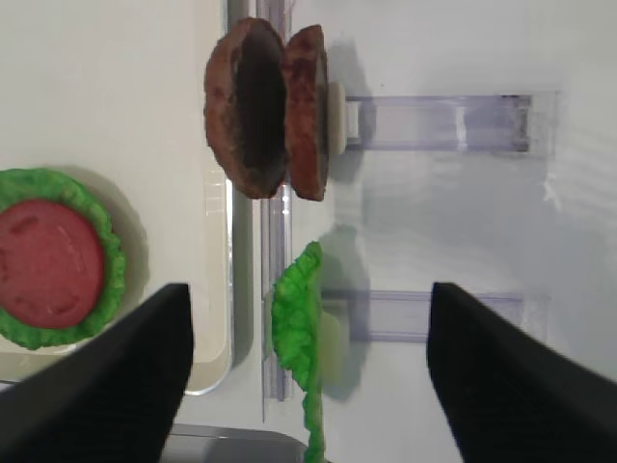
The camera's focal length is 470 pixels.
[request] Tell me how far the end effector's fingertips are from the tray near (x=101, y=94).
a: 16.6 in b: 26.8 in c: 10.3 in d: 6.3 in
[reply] c
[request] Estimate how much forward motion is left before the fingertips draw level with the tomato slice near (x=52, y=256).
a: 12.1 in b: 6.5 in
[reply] b
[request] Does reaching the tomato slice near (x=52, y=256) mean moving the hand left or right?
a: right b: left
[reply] b
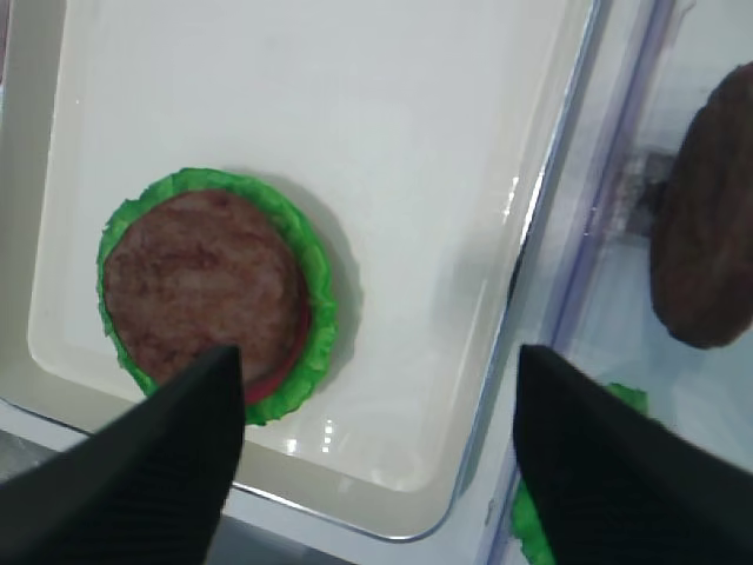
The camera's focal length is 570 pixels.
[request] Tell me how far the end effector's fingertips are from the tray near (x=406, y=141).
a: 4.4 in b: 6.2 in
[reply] b
